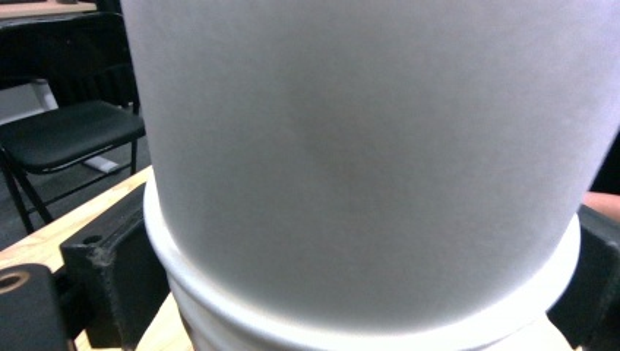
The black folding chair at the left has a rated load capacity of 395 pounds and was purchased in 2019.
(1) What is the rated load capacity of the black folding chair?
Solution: 395 pounds
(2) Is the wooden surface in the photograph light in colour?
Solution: Yes, the wooden surface is light in colour.
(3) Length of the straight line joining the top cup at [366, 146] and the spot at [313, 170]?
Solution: 0.3 in
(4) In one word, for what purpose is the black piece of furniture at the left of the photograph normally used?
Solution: Sitting
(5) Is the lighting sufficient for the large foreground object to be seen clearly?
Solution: Yes, the lighting is sufficient for the foreground object to be seen clearly.
